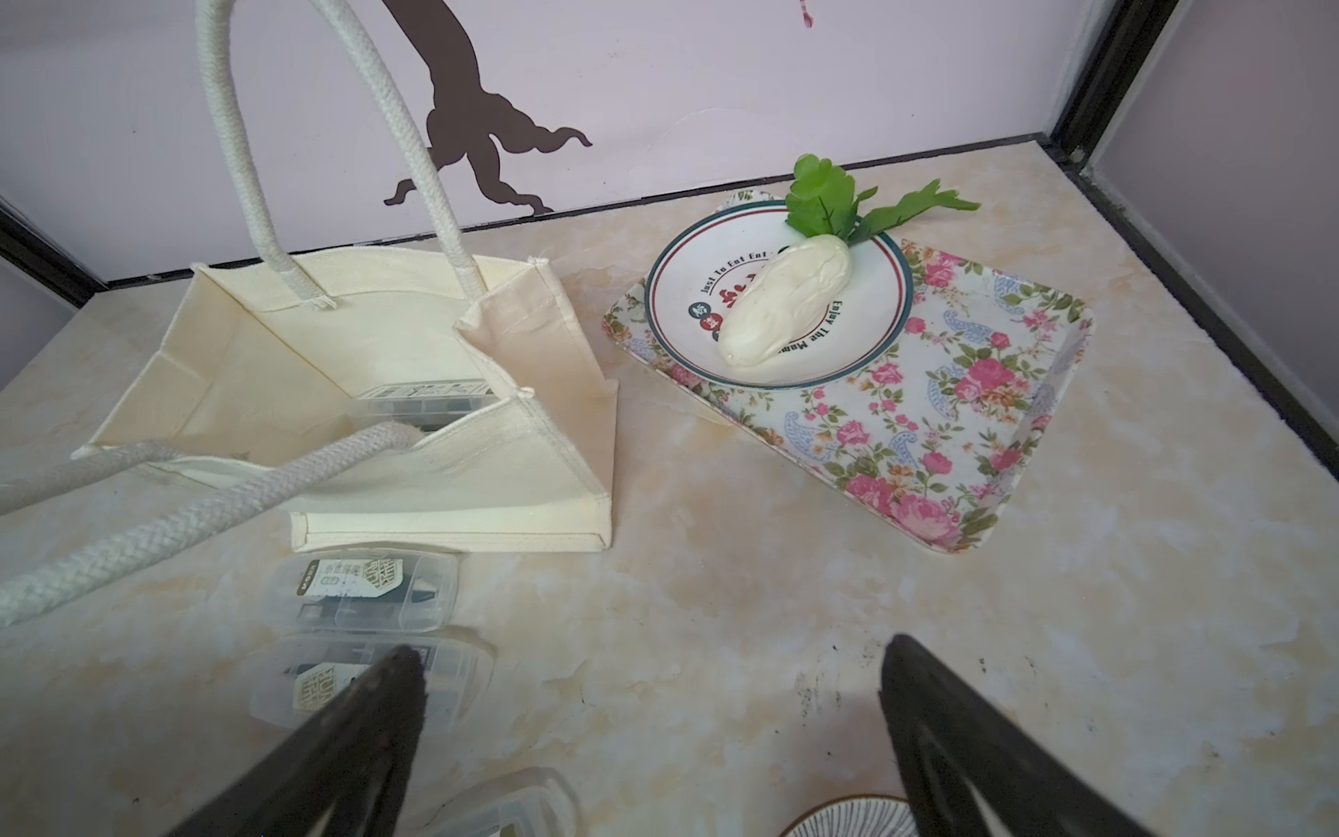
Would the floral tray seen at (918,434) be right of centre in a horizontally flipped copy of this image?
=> no
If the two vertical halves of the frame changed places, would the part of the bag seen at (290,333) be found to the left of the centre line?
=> no
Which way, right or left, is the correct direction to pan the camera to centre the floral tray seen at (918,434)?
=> right
